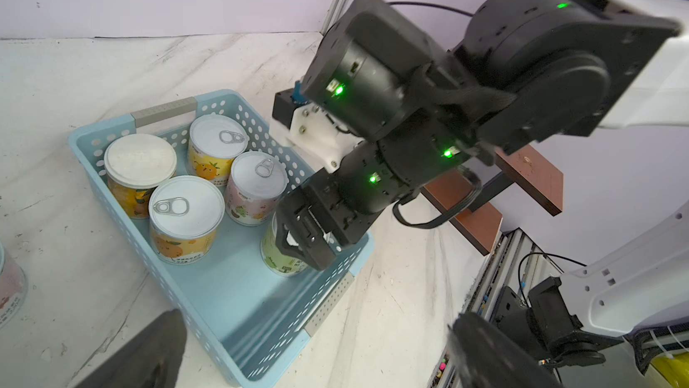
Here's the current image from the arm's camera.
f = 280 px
Ignoring left-right and up-down, how far ahead of the fingers along the approach axis is the pink-labelled tin @ [258, 178]? (Unit: millimeters) Format: JSON
Answer:
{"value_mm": 261}
Could you work out how far sideways the hand needs to shift to line up with the pink-labelled tin @ [258, 178]? (Unit: millimeters) Format: JSON Use signs: + is left.
Answer:
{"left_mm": 84}
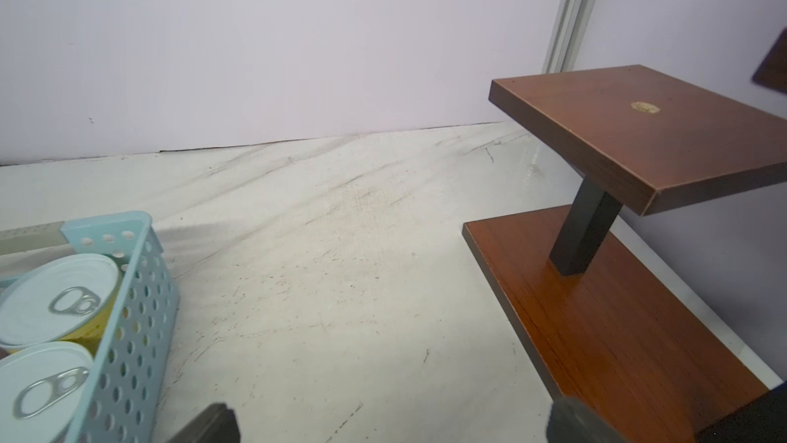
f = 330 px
Ignoring left-right and up-down, how far ahead of the fingers along the approach axis is the light blue basket @ [106, 442]? (Unit: millimeters) Format: JSON
Answer:
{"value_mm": 48}
Could you work out how far sideways the hand needs to shift to line up with the light blue basket @ [106, 442]? (Unit: millimeters) Format: JSON Positive means left.
Answer:
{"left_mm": 152}
